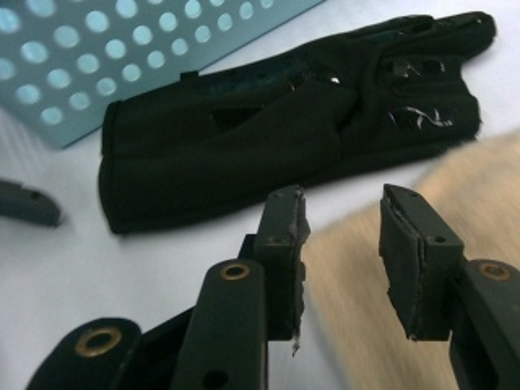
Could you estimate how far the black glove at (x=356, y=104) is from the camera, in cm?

17.1 centimeters

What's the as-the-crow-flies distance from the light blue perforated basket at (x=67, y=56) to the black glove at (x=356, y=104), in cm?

13.9 centimeters

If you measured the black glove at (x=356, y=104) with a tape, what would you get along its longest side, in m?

0.179 meters

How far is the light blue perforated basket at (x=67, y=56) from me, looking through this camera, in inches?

6.5 inches

